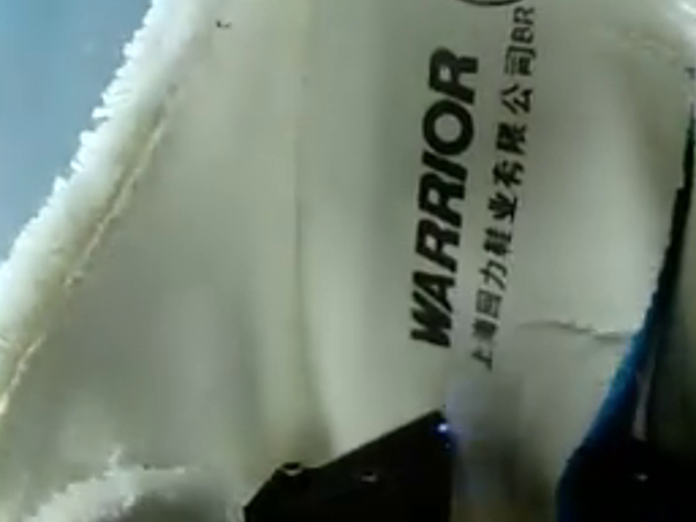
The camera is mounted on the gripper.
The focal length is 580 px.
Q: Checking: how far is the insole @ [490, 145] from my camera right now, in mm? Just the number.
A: 84
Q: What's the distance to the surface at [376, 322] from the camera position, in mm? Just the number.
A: 101
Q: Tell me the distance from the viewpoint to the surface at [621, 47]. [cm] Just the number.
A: 7.0
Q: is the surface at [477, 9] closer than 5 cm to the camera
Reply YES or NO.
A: NO
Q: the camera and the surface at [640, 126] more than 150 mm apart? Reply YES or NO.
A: NO
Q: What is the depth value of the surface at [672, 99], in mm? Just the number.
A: 67
